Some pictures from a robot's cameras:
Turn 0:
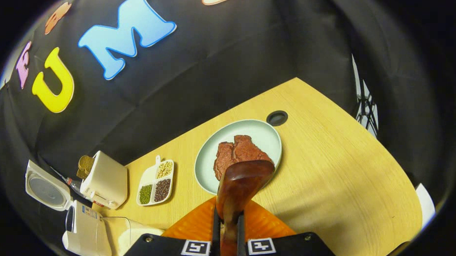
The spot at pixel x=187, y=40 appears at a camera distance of 0.463m.
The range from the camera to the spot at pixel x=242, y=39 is 0.477m.
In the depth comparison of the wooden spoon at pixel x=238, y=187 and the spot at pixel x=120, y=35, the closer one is the wooden spoon at pixel x=238, y=187.
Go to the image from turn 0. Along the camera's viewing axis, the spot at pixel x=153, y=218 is 0.316m out.
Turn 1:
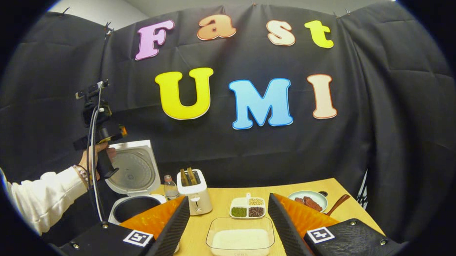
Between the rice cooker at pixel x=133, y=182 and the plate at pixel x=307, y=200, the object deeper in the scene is the plate.
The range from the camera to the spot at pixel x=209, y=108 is 0.847m.
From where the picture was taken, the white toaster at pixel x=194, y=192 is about 0.564m away.
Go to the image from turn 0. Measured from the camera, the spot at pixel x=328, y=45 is 0.424m away.
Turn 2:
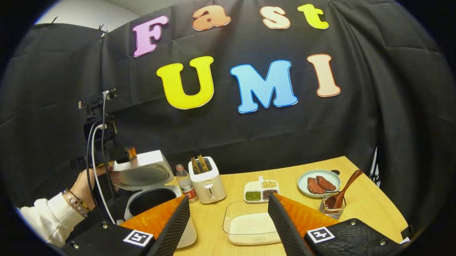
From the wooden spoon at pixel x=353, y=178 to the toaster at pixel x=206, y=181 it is 0.542m.
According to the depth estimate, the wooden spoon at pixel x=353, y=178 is 0.364m from the camera.
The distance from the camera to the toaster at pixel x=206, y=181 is 0.588m.
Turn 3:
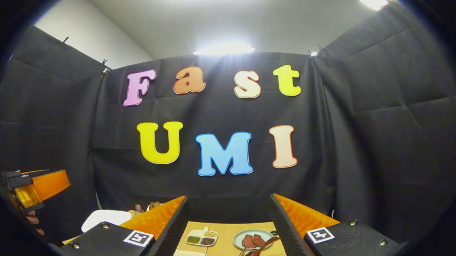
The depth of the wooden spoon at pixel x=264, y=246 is 0.393m.
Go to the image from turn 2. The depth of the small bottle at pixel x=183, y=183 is 0.606m.
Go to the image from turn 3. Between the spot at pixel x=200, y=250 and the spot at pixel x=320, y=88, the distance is 1.356m.
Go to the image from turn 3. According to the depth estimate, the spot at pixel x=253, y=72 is 1.090m from the camera.
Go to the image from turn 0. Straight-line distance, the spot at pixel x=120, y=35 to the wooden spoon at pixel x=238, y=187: 0.675m.
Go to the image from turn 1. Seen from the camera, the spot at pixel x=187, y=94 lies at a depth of 0.824m.
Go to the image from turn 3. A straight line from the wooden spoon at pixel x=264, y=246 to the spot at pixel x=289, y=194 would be 0.582m long.
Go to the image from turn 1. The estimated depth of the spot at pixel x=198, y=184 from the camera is 0.607m.
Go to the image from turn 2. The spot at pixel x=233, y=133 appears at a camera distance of 0.898m.
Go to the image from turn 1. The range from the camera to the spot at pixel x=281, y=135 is 0.868m.
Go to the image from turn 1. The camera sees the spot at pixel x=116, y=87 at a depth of 0.777m.
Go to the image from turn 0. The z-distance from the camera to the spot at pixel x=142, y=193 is 0.393m.
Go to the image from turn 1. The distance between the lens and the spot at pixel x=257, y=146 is 0.880m.
